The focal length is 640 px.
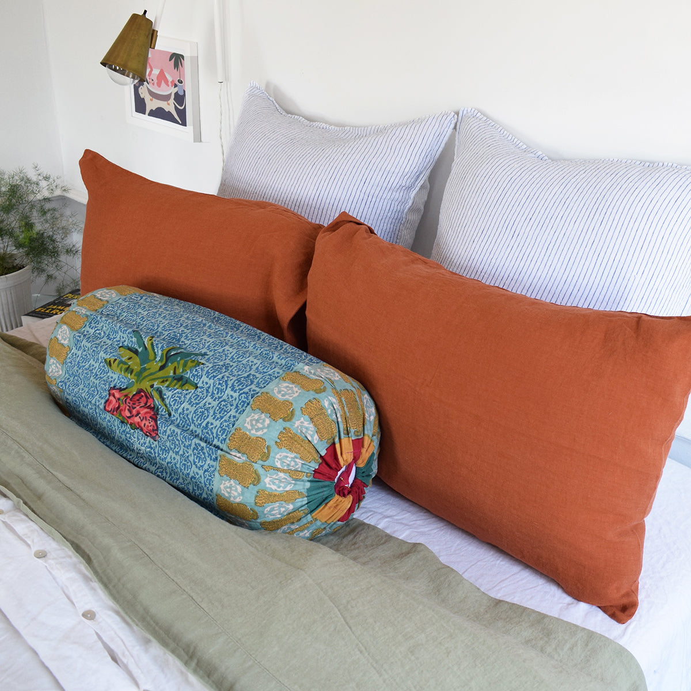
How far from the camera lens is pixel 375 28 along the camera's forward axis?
1312 millimetres

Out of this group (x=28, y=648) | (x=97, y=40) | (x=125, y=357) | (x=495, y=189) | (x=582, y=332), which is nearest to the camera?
(x=28, y=648)

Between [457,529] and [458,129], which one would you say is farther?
[458,129]

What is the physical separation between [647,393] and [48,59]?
2483mm

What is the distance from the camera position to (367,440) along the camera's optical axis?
0.79 metres

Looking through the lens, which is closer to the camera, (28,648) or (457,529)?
(28,648)

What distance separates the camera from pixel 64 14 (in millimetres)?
2211

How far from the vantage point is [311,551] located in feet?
2.32

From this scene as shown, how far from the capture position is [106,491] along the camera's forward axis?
30.1 inches

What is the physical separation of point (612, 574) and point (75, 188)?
2.44 m

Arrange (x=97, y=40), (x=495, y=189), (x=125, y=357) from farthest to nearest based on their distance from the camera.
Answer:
(x=97, y=40) → (x=495, y=189) → (x=125, y=357)

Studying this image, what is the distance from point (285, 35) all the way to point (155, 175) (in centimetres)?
79

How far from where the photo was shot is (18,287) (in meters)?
2.05

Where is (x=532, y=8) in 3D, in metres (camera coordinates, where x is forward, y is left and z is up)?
(1.05, -0.31, 0.55)

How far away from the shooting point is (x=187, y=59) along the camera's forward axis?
177cm

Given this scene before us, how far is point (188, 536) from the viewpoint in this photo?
70cm

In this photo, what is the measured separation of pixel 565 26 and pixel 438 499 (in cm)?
77

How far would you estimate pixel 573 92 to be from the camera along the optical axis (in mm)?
1043

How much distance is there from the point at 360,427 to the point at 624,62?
0.69 meters

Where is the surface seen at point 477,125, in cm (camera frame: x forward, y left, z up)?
(112, -23, 39)

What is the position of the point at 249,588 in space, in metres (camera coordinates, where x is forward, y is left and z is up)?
(0.64, 0.10, -0.24)

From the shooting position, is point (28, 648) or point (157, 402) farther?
point (157, 402)

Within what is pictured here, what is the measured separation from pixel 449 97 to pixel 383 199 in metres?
0.25
